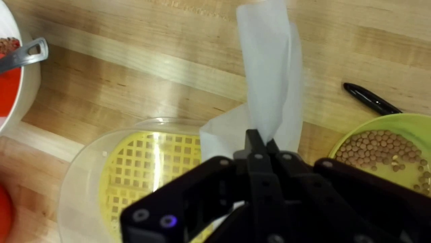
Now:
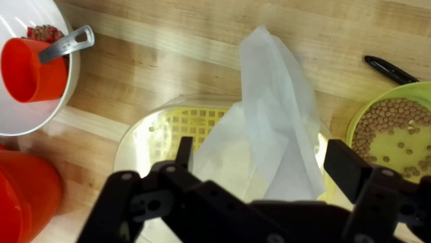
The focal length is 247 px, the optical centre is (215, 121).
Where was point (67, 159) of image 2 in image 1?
[22, 182]
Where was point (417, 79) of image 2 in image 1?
[400, 110]
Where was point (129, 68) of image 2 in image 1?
[96, 86]
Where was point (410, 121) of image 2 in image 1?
[394, 156]
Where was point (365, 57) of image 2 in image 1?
[344, 84]
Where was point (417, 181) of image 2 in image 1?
hidden
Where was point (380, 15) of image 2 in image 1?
[360, 42]
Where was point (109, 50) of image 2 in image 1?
[77, 66]
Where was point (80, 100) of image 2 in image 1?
[42, 118]
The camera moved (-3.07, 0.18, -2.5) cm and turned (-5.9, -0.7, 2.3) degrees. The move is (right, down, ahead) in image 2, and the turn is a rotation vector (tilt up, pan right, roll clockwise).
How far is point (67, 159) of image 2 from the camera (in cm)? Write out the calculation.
Same point in image 1: (22, 182)
Lens distortion: small
With the camera's turn undone = (22, 182) rotated by (5.9, 0.7, -2.3) degrees = (33, 163)
Shift in x = 33 - 67 = -34 px
Pixels from centre = 33 - 215 = -182 px
Depth = (focal length * move right - pixels from centre * move ahead) / shift = (247 * (-3.07) - (-182) * (-2.5)) / (-34) = (-758.29 - 455) / (-34) = -1213.29 / (-34) = 35.7 cm
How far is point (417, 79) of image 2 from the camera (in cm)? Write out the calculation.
Same point in image 1: (400, 110)
Lens distortion: small
With the camera's turn undone = (400, 110) rotated by (5.9, 0.7, -2.3) degrees = (406, 76)
Shift in x = 406 - 417 = -11 px
Pixels from centre = 406 - 215 = 191 px
Depth = (focal length * move right - pixels from centre * move ahead) / shift = (247 * (-3.07) - 191 * (-2.5)) / (-11) = (-758.29 - (-477.5)) / (-11) = -280.79 / (-11) = 25.5 cm
